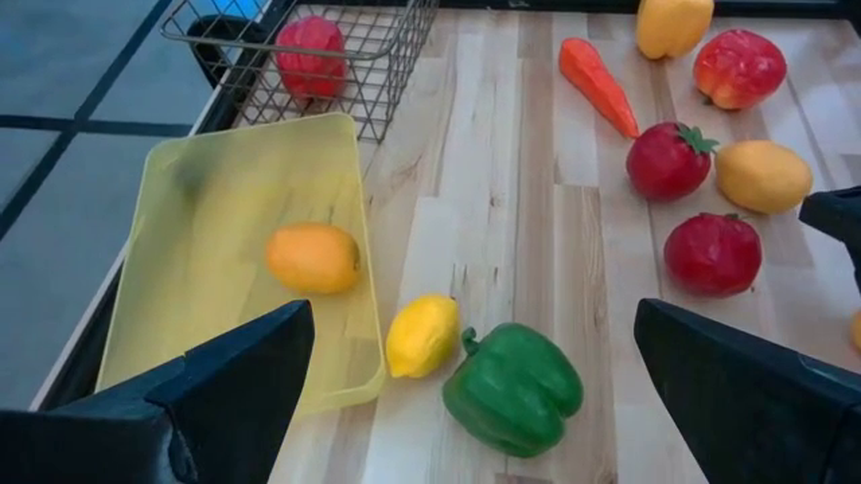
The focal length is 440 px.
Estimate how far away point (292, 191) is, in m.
0.439
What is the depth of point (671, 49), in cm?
49.3
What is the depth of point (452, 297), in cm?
37.2
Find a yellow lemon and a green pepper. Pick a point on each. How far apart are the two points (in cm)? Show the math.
Yellow lemon: at (423, 331), depth ~ 31.2 cm
Green pepper: at (513, 390), depth ~ 26.3 cm
Offset across the image ~ 6.2 cm
Depth offset = 31.2 - 26.3 = 4.9 cm
Distance = sqrt(offset across the image**2 + depth offset**2) = sqrt(6.2**2 + 4.9**2) = 7.9 cm
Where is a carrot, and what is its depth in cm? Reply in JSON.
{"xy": [581, 65], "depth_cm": 47.6}
